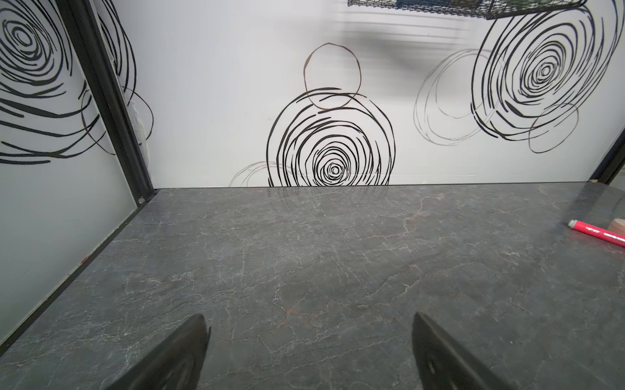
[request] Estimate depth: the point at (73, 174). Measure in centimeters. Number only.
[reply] 33.7
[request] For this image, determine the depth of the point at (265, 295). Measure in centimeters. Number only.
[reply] 25.9
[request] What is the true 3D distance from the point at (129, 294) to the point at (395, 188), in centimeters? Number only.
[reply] 49.1
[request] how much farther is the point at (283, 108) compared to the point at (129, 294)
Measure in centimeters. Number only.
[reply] 21.8
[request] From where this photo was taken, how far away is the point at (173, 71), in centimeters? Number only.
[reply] 41.8
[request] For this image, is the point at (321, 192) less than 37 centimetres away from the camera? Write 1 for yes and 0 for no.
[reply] 0
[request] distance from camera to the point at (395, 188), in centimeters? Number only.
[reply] 50.2
